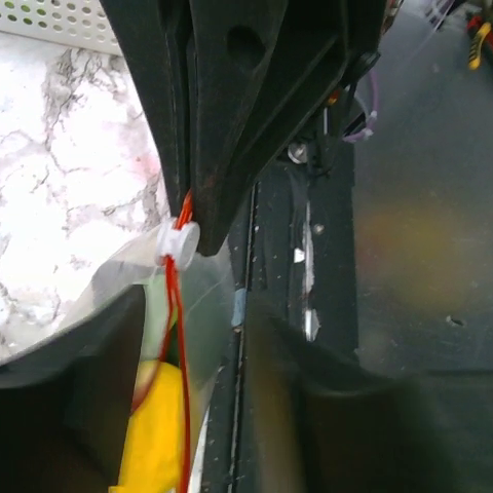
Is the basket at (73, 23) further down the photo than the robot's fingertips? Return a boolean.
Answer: false
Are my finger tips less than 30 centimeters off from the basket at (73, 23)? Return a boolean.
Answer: false
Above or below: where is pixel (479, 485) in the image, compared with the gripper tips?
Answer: below
